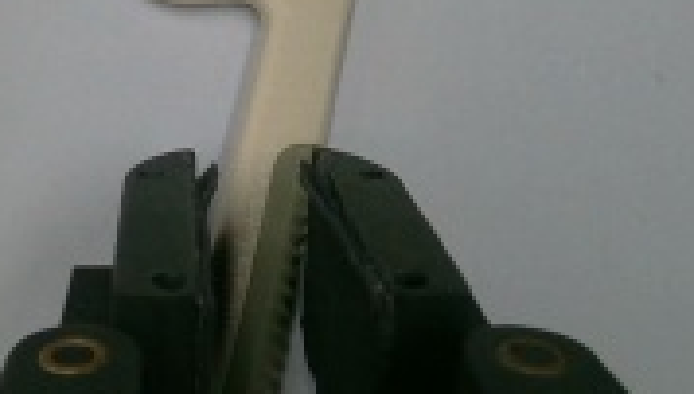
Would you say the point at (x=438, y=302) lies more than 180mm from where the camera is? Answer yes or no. No.
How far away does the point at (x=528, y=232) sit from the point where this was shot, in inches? Approximately 4.7in.
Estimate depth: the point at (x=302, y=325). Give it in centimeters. Approximately 9.6cm.
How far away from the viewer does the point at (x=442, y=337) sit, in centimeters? Approximately 7.7cm.
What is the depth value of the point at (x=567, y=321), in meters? Approximately 0.116m.
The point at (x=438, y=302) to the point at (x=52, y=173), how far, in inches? Approximately 2.4in.
